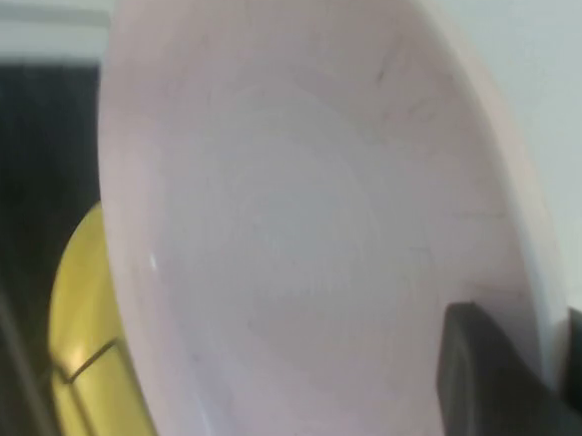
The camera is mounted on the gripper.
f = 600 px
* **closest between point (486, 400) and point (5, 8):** point (486, 400)
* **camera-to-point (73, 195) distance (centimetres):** 44.2
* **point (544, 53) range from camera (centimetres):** 31.7
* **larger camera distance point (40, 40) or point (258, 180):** point (40, 40)
